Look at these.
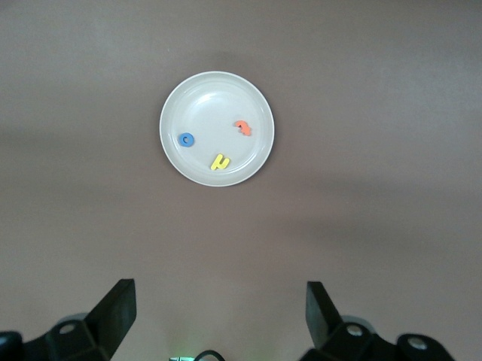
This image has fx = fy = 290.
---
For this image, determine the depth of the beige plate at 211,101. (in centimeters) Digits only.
51.2
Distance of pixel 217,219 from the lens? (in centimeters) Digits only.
57.4
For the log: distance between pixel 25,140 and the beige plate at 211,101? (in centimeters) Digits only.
35.6
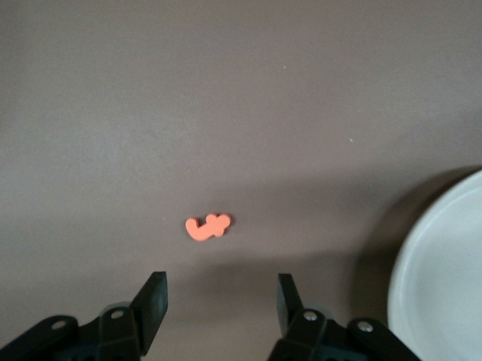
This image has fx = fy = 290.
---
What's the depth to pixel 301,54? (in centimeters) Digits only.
20.5
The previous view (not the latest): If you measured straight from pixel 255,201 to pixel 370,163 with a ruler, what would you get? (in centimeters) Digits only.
22.8
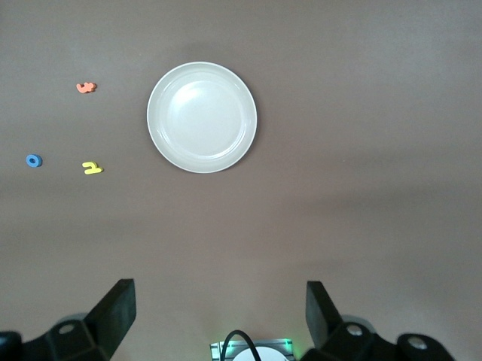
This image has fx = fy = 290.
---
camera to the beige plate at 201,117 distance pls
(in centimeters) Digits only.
54.7
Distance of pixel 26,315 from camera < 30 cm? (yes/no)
No
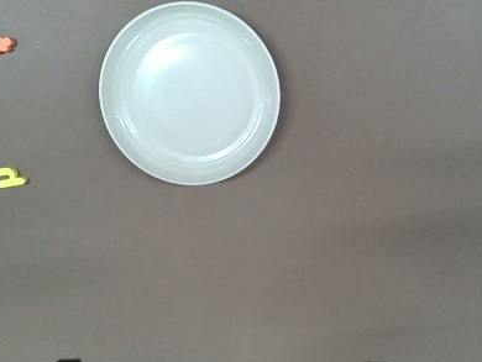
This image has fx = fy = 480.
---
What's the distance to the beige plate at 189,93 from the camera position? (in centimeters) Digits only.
55.2
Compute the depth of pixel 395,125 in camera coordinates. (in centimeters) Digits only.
55.4
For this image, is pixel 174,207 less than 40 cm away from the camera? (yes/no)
No
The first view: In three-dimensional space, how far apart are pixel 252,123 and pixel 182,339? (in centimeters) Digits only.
49.9
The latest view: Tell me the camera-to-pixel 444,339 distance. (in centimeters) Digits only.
61.4
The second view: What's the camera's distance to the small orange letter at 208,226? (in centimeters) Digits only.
20.6
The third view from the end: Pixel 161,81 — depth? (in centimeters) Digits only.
21.0
